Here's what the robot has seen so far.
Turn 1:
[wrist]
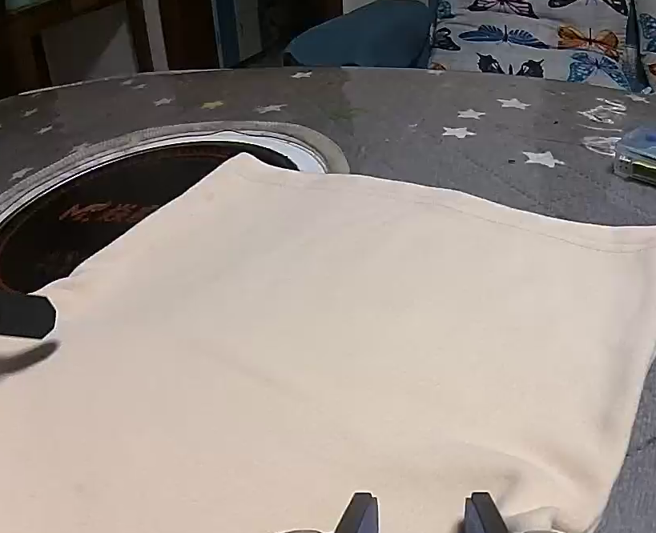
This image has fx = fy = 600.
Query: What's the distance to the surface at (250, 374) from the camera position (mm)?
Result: 221 millimetres.
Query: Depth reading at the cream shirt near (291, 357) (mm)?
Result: 227 millimetres.
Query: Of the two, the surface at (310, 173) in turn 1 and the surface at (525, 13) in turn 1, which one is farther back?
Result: The surface at (525, 13) in turn 1.
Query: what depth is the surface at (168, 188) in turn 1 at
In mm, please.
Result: 409 millimetres.
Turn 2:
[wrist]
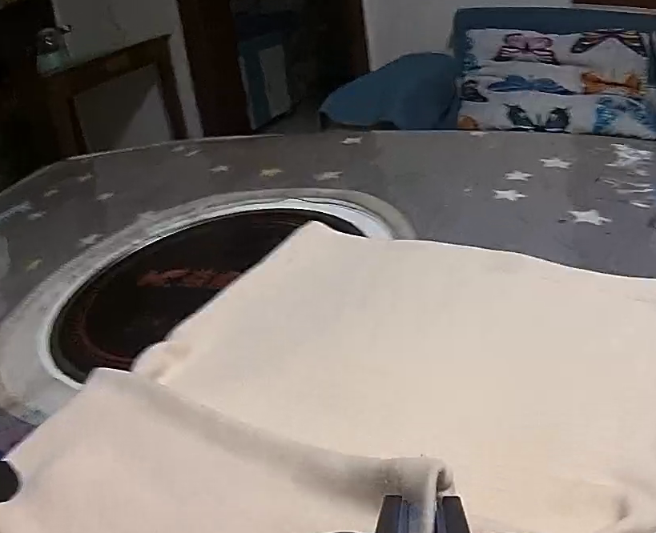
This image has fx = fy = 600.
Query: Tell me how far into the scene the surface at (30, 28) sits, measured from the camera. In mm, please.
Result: 2981 millimetres.
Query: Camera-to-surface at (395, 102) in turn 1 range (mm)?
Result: 500 millimetres.
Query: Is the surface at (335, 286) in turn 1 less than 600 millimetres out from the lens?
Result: Yes.
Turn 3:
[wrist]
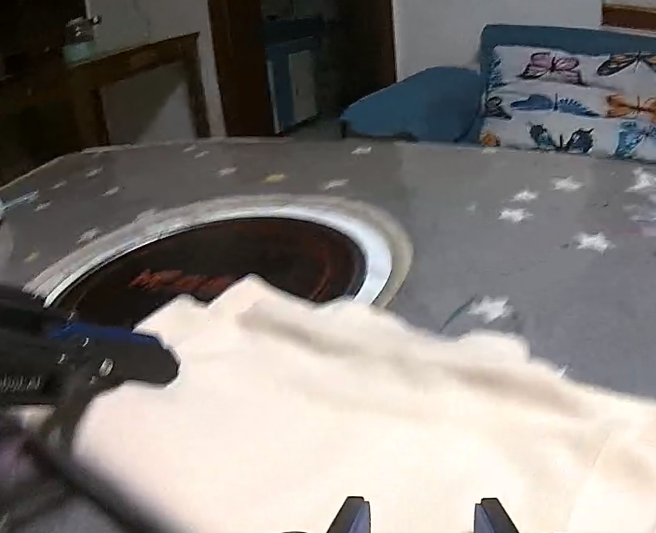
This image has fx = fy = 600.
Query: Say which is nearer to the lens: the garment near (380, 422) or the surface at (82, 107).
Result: The garment near (380, 422).
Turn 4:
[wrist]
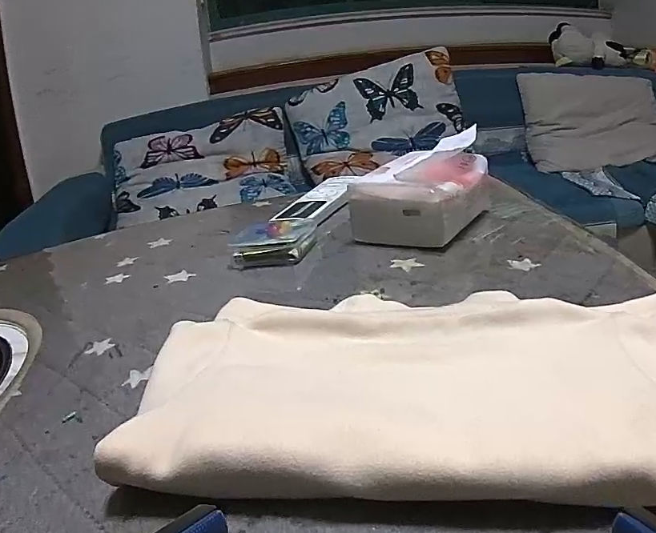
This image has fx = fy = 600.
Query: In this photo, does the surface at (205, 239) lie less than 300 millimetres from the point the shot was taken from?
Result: No.
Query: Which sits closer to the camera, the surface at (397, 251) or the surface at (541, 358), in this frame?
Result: The surface at (541, 358).
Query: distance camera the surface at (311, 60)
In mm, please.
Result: 2488 millimetres.
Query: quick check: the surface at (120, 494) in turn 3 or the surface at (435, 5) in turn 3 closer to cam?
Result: The surface at (120, 494) in turn 3.
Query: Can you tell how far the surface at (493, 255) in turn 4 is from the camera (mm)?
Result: 456 millimetres.
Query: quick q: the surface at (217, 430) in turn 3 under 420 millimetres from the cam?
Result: Yes.
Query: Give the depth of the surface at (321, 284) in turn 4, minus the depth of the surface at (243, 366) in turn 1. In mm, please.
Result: 219 millimetres.
